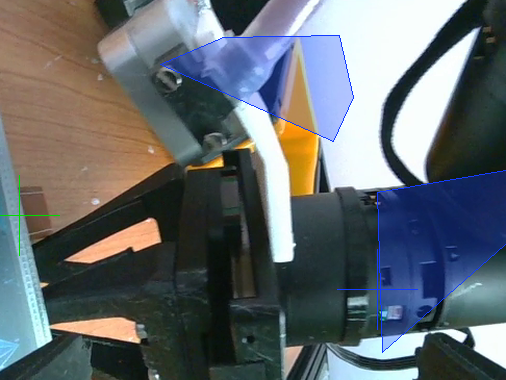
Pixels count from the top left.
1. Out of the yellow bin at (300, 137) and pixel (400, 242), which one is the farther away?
the yellow bin at (300, 137)
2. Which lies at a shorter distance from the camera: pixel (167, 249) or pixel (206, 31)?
The nearer one is pixel (206, 31).
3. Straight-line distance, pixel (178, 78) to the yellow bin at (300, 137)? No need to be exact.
Around 37 centimeters, point to point.
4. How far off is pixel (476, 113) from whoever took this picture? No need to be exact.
Roughly 10 centimeters.
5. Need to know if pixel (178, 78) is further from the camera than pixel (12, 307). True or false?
False.
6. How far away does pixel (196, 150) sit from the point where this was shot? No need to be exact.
11 centimeters, roughly.
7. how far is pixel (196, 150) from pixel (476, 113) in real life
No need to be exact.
About 7 centimeters.
